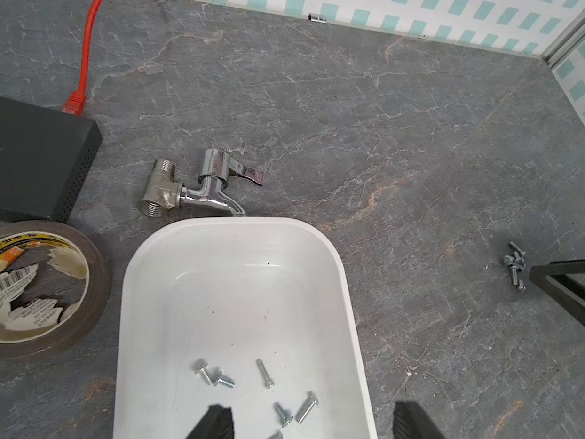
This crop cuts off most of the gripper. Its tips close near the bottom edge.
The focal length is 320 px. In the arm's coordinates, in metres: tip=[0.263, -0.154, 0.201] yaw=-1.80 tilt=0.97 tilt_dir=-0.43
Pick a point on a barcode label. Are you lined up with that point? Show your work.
Barcode label: pixel (5, 282)
Going straight down, the gripper lands at: (246, 419)
Offset right in the picture ≈ -0.190 m
Offset up in the picture ≈ 0.088 m
Picture right, in the arm's axes = (cos(yaw), sin(yaw)) = (cos(-1.80), sin(-1.80)) = (-0.227, -0.974)
Picture up, in the arm's axes = (-sin(yaw), cos(yaw)) = (0.974, -0.227)
Move = offset right × picture right + offset up × picture up = -0.190 × (-0.227, -0.974) + 0.088 × (0.974, -0.227) = (0.129, 0.165) m
New position = tip + move = (0.263, -0.154) + (0.129, 0.165) = (0.392, 0.011) m
Distance to move = √(0.129² + 0.165²) = 0.209 m
Lined up (within 0.02 m)? 0.209 ≥ 0.02, so no
